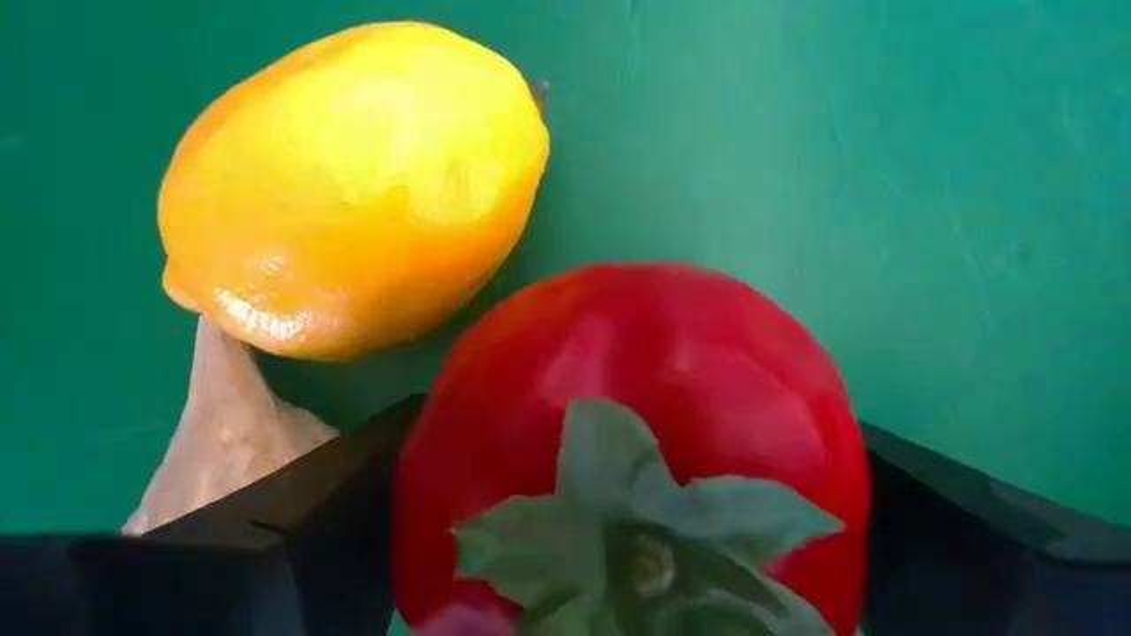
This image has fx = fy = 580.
Query: To pick up the lemon, how wide is it across? In mm, please. Roughly is fine.
Result: around 48 millimetres
Query: How far does the camera sit from the garlic bulb? In mm, please. Roughly is fine.
Result: around 102 millimetres
Query: real length of the lemon? In mm, please. Roughly is fine.
Result: around 72 millimetres
Query: Find the distance between the red tomato and the camera. In mm, please. Roughly is fine.
Result: around 60 millimetres
